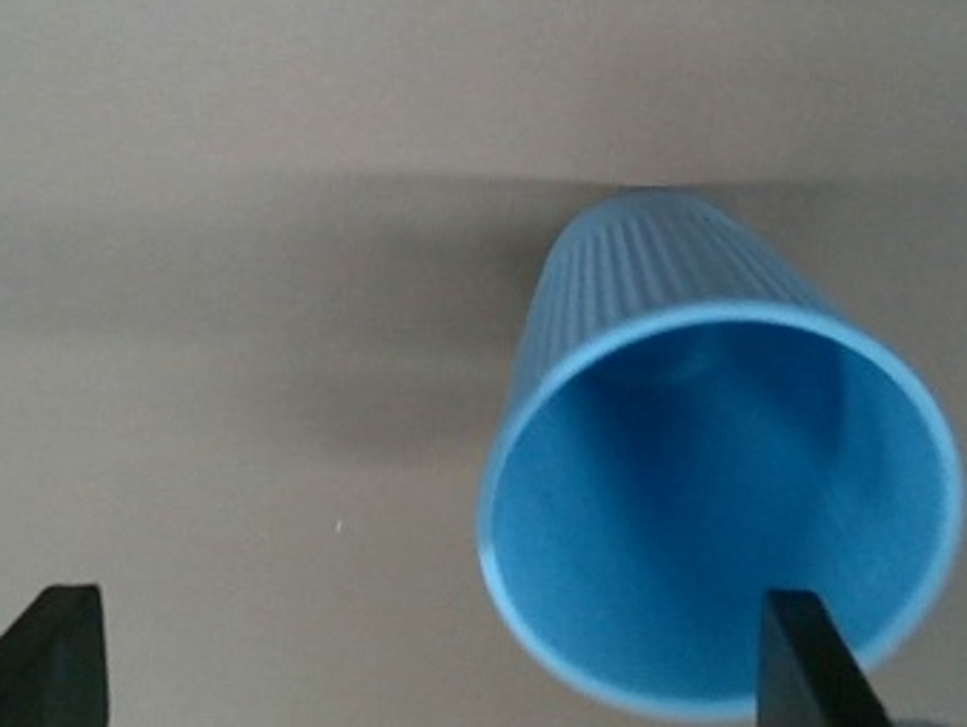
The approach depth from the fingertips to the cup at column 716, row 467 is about 9.3cm.
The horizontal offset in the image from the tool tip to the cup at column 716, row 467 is 6.0cm to the right.
